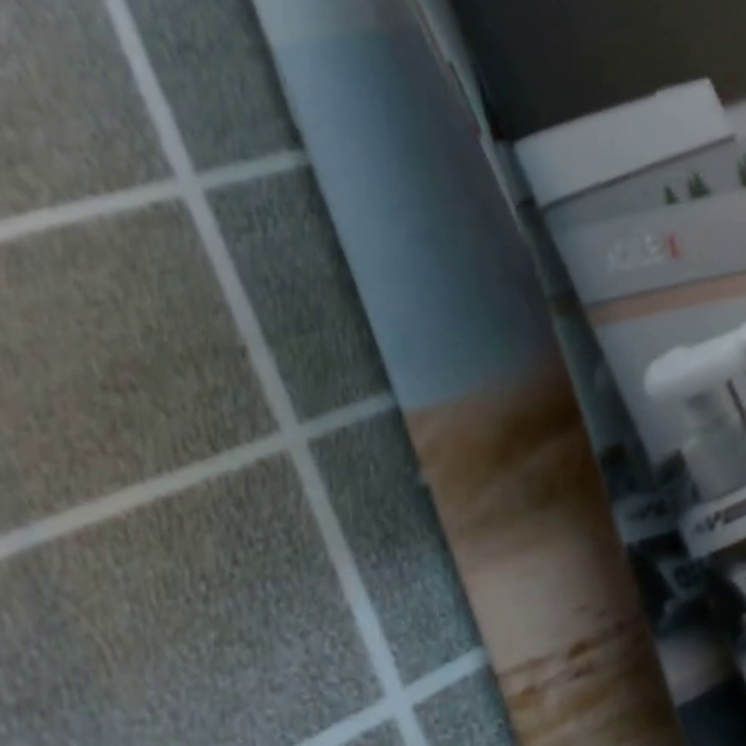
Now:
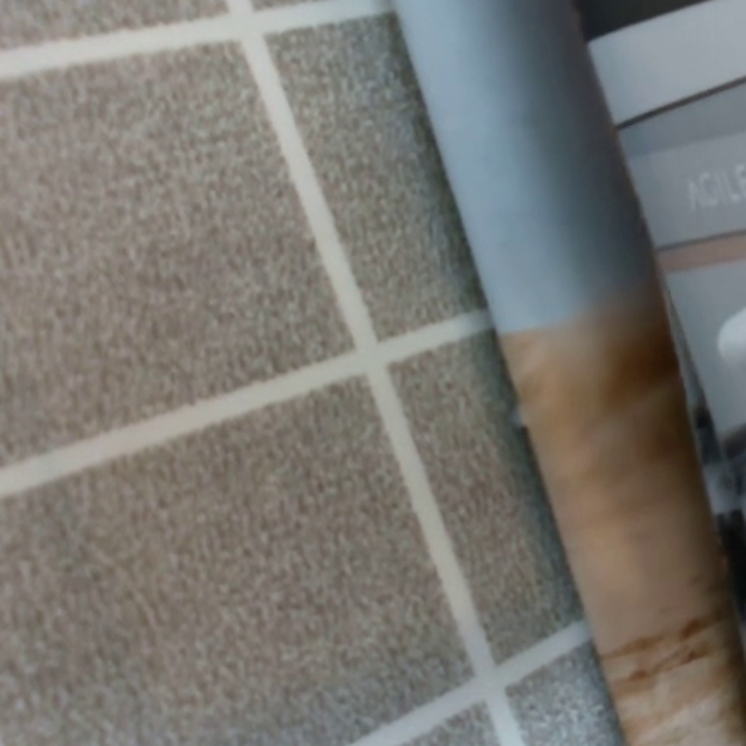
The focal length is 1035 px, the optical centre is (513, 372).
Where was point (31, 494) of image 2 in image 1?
[13, 558]
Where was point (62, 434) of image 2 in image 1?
[38, 511]
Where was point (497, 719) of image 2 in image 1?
[406, 732]
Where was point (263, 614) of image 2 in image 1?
[202, 650]
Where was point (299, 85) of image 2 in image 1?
[233, 226]
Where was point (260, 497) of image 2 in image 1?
[199, 554]
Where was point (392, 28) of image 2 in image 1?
[309, 176]
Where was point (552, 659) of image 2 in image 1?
[455, 679]
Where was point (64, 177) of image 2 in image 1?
[43, 312]
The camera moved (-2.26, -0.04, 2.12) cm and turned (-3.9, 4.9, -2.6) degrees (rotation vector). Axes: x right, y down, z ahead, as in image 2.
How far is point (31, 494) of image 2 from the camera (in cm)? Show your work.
Same point in image 1: (13, 558)
Lens distortion: small
With the camera's turn undone = (13, 558) rotated by (3.9, -4.9, 2.6) degrees = (-103, 467)
Parallax in x = -103 - 31 = -134 px
Pixels from centre = -103 - 513 = -616 px
Depth = (focal length × move right - pixels from centre × move ahead) / parallax = (1035 × (-2.26) - (-616) × 2.12) / (-134) = (-2339.1 - (-1305.92)) / (-134) = -1033.18 / (-134) = 7.7 cm
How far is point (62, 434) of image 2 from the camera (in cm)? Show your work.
Same point in image 1: (38, 511)
Lens distortion: small
With the camera's turn undone = (38, 511) rotated by (3.9, -4.9, 2.6) degrees = (-75, 420)
Parallax in x = -75 - 62 = -137 px
Pixels from centre = -75 - 513 = -588 px
Depth = (focal length × move right - pixels from centre × move ahead) / parallax = (1035 × (-2.26) - (-588) × 2.12) / (-137) = (-2339.1 - (-1246.56)) / (-137) = -1092.54 / (-137) = 8.0 cm
